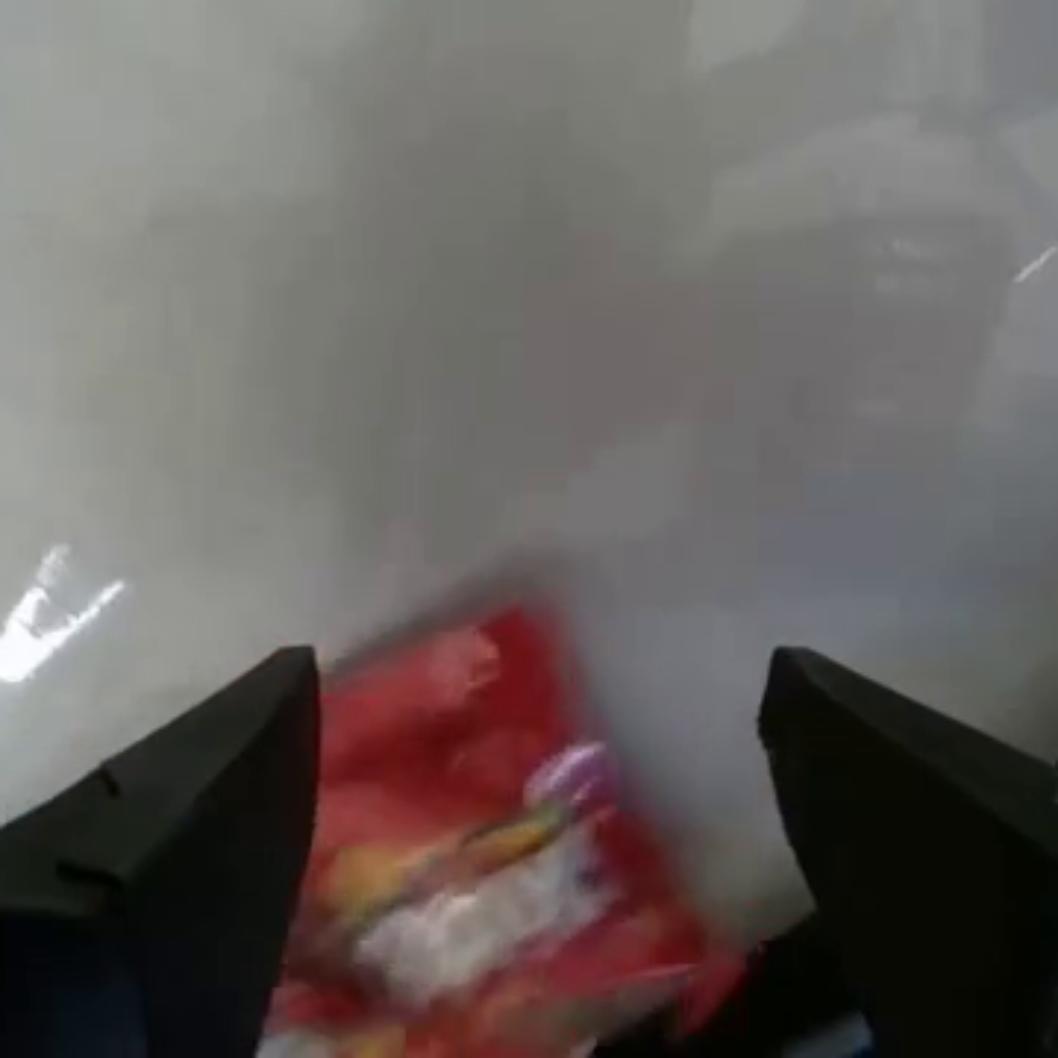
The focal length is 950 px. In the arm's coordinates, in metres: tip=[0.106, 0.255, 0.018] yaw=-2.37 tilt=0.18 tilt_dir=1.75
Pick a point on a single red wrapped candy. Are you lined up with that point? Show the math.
Single red wrapped candy: pixel (477, 839)
Going straight down, the gripper lands at: (568, 576)
Offset right in the image ≈ -0.011 m
Offset up in the image ≈ -0.038 m
Image right, in the arm's axes = (cos(yaw), sin(yaw)) = (cos(-2.37), sin(-2.37)) = (-0.717, -0.697)
Image up, in the arm's axes = (-sin(yaw), cos(yaw)) = (0.697, -0.717)
Move = offset right × image right + offset up × image up = -0.011 × (-0.717, -0.697) + (-0.038) × (0.697, -0.717) = (-0.019, 0.035) m
Target = tip + move = (0.106, 0.255) + (-0.019, 0.035) = (0.087, 0.290) m
Length of the move = √((-0.019)² + 0.035²) = 0.040 m
Lined up (within 0.02 m)? 0.040 ≥ 0.02, so no
